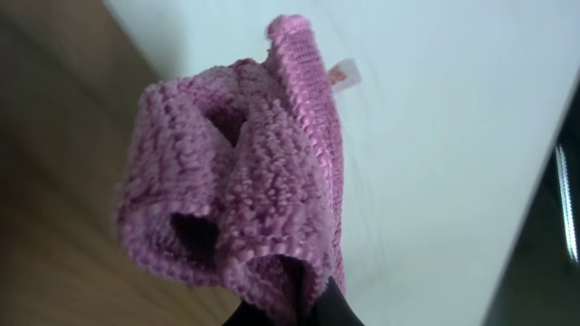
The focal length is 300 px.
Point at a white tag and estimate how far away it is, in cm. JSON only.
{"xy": [343, 72], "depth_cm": 27.6}
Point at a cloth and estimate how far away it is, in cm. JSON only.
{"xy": [230, 196], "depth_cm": 6.1}
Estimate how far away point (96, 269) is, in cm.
19.0
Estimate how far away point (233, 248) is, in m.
0.054
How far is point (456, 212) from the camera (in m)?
0.426
